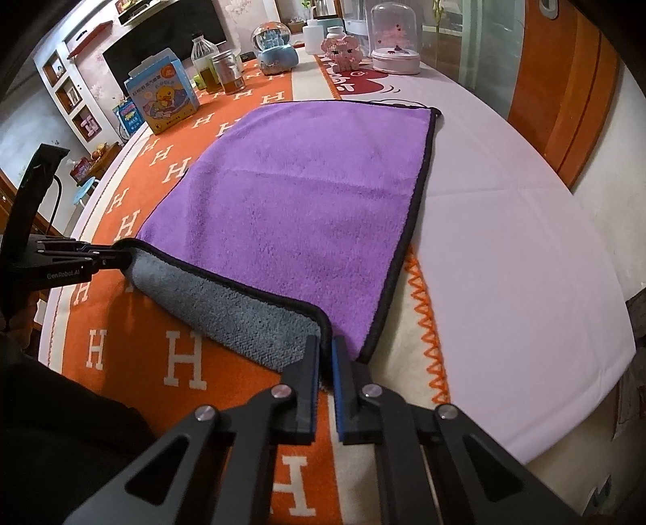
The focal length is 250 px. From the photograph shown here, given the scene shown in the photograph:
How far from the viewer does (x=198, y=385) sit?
147 millimetres

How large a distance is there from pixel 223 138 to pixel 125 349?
288 mm

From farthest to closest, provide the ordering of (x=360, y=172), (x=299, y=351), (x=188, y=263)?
(x=360, y=172), (x=188, y=263), (x=299, y=351)

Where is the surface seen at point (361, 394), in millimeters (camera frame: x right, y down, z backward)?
(12, 38, -74)

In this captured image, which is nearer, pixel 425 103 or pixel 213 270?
pixel 213 270

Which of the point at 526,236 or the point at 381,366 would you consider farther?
the point at 526,236

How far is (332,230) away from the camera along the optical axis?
0.600 feet

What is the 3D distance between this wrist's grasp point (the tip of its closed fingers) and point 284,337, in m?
0.03

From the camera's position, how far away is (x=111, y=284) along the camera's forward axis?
211mm

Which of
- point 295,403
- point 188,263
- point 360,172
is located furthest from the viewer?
point 360,172

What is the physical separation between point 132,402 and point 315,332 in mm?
179

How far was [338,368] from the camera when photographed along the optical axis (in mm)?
89

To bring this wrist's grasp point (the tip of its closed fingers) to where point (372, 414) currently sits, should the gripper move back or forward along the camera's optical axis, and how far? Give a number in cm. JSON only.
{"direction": "back", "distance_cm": 6.1}

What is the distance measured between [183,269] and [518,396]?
0.26 m

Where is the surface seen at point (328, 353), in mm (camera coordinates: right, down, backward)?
(2, 37, -116)

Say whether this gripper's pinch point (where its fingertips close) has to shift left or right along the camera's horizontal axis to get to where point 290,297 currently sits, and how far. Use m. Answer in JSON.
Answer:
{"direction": "left", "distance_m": 0.022}

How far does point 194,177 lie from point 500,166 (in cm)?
35.7

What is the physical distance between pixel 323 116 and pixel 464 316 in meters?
0.28

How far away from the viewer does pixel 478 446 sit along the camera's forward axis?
4.6cm

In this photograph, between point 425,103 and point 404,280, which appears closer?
point 404,280

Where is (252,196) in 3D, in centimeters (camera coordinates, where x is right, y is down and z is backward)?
(-6.7, -7.6, -21.6)

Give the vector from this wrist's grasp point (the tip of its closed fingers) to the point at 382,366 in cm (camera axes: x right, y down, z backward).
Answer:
(3.4, 1.6, -0.8)

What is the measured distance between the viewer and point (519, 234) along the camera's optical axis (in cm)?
16.2

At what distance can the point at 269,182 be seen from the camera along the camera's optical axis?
22.2 cm

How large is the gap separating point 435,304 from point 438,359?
0.04m

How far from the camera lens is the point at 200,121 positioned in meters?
0.37

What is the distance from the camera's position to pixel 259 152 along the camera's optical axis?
9.83 inches
